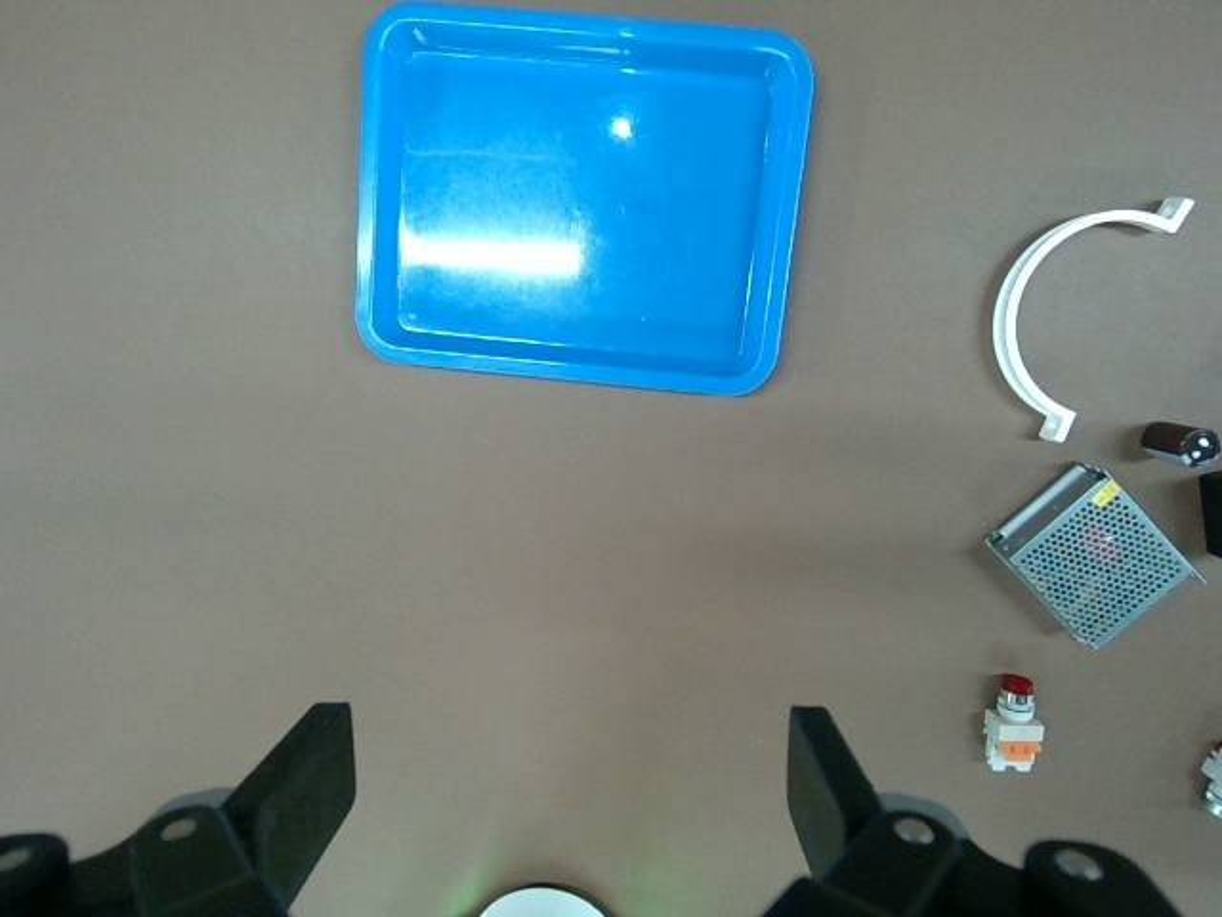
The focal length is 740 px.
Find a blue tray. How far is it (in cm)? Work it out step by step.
Position in the image: (583, 180)
Opposite edges: (362, 178), (795, 217)
Size in pixels = √((795 − 362)² + (217 − 178)²) = 435 px
Physical size ≈ 33.3 cm
Distance from the camera = focal length × physical size / size in pixels = 740 × 33.3 / 435 = 56.6 cm
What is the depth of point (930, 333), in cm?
59.2
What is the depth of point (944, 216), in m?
0.574
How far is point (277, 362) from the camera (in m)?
0.618
